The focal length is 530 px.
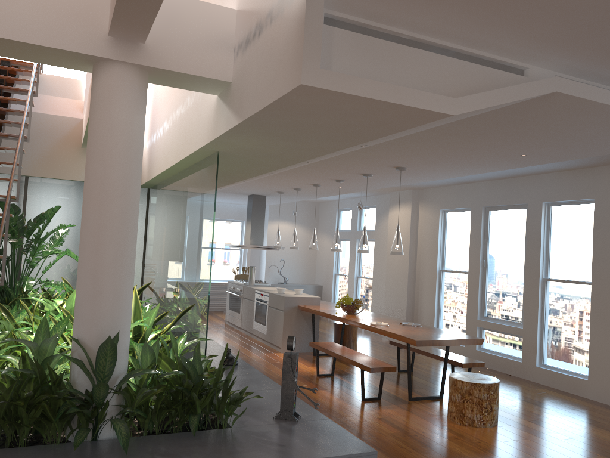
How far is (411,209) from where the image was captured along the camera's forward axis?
30.5 ft

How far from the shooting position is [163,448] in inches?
116

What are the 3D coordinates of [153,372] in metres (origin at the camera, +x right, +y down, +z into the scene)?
(-0.85, 0.81, 2.99)

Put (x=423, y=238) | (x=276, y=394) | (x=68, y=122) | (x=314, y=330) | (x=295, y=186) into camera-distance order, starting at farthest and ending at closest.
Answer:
(x=423, y=238)
(x=295, y=186)
(x=314, y=330)
(x=68, y=122)
(x=276, y=394)

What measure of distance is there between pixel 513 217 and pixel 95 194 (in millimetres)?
6010

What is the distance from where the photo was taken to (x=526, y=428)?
4.89 metres

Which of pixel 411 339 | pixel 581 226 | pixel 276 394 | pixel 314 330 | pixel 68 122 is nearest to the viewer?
pixel 276 394

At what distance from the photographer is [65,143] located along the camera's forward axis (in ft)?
22.7

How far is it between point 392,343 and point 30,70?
592 centimetres

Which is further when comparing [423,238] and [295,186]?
[423,238]

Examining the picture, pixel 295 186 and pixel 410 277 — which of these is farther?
pixel 410 277

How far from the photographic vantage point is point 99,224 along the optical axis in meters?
3.09

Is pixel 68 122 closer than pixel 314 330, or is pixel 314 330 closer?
pixel 68 122

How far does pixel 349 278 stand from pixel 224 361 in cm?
649

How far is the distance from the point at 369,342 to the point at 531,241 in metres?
3.41

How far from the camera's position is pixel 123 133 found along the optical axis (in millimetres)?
3137

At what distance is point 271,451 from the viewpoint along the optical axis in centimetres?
301

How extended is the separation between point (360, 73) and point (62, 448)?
256cm

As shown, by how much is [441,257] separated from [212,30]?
635 cm

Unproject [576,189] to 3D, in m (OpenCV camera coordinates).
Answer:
(3.32, -0.48, 6.46)

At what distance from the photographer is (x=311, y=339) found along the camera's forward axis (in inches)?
314

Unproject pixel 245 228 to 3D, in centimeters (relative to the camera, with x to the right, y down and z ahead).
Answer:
(-143, -1, 1265)

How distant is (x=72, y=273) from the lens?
23.0 ft
